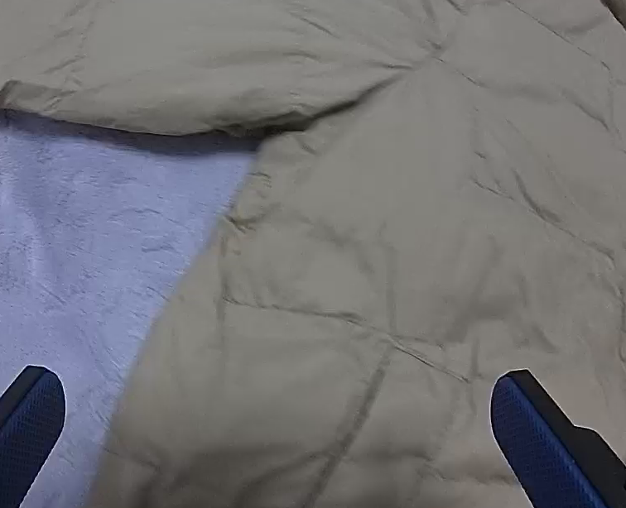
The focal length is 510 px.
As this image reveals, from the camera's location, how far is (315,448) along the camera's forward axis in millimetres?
162

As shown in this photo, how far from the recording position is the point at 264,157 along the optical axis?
191 millimetres

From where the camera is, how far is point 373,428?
0.168m

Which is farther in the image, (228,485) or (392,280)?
(392,280)

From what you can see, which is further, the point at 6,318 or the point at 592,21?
the point at 592,21

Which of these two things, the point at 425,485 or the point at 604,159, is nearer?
the point at 425,485

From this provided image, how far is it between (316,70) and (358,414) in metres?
0.131

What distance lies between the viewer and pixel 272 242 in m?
0.182

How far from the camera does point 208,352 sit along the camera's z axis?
16.4 cm

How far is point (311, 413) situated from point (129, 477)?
0.208 feet

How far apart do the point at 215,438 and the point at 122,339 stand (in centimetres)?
5.3

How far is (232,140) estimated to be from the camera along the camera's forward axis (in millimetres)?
206

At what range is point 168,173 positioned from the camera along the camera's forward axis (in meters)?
0.199

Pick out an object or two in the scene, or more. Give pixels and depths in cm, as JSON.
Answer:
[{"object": "jacket", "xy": [435, 198], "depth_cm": 19.4}]

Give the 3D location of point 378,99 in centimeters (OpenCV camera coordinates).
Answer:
(2.7, -6.1, 19.9)

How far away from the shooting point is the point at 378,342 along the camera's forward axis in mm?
177

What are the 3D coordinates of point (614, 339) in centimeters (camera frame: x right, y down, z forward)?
(13.3, 3.9, 19.6)

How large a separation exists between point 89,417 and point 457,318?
0.140 metres
